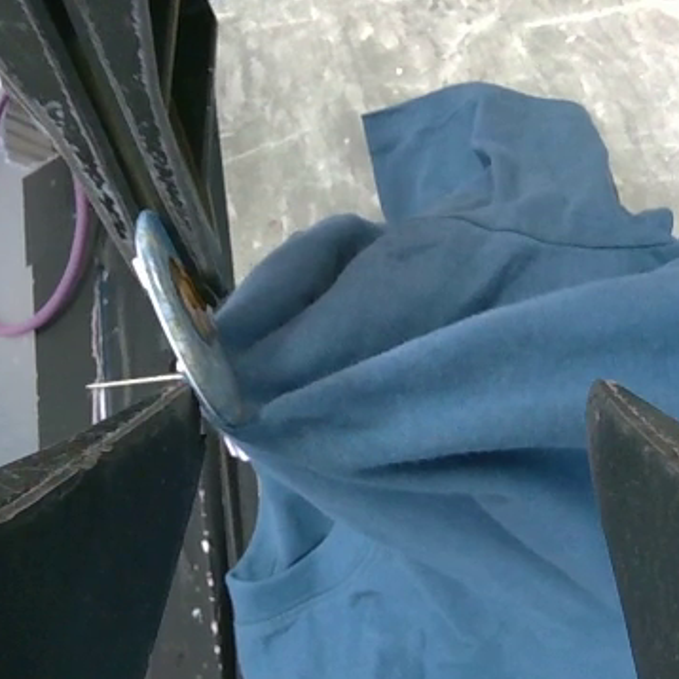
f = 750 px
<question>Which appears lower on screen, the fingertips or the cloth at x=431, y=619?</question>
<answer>The cloth at x=431, y=619.</answer>
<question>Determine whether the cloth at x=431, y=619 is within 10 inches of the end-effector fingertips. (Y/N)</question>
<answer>Y.</answer>
